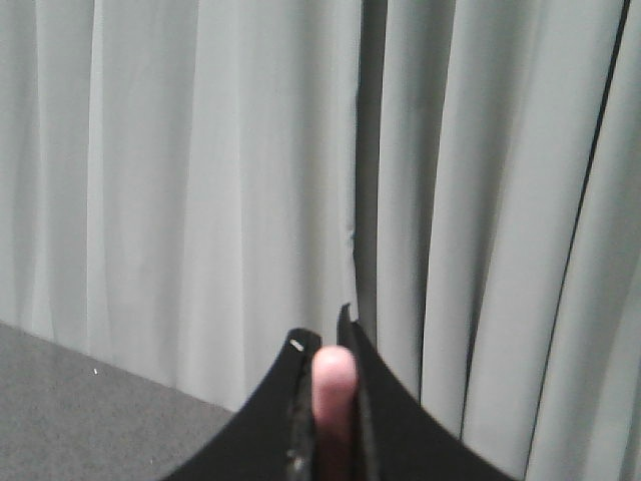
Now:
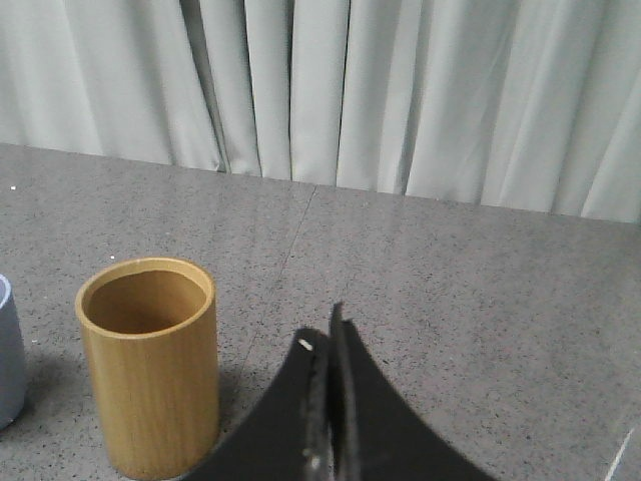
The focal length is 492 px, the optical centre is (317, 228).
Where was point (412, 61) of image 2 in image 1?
[633, 388]
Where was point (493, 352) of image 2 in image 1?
out of view
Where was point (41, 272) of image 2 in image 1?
out of view
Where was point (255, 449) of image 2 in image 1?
on the gripper
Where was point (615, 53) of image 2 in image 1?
out of view
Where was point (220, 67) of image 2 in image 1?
[387, 354]
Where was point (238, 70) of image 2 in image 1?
[407, 359]
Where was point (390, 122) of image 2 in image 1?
[596, 452]
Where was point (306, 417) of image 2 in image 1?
on the gripper
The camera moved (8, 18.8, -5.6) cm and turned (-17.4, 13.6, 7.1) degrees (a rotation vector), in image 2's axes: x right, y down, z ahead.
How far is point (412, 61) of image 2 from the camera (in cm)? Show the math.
Same point in image 1: (633, 388)
Lens distortion: small
Corrected for the turn = (633, 388) rotated by (17.4, -13.6, -7.1) degrees = (485, 197)
Disparity in y = 197 − 61 = 136 px
Pixels from centre = 197 − 228 = -31 px
Depth = (focal length × move down − pixels from centre × move ahead) / disparity = (492 × 18.8 − (-31) × (-5.6)) / 136 = (9249.6 − 173.6) / 136 = 9076 / 136 = 66.7 cm
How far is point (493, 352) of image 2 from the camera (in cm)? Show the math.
Same point in image 1: out of view, so can't triangulate
Depth by eye ≈ 47.0 cm
